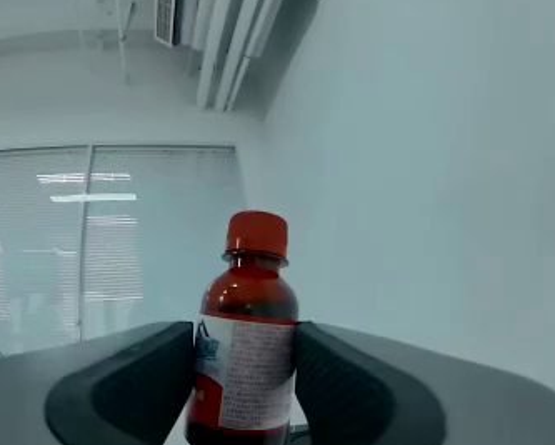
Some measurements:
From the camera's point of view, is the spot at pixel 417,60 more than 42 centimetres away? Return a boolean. true
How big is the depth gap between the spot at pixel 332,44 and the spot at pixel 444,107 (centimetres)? 44.1
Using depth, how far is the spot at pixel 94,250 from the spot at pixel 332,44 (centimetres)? 180.3
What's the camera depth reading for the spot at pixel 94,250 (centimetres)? 129.5
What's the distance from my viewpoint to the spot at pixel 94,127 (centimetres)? 148.8
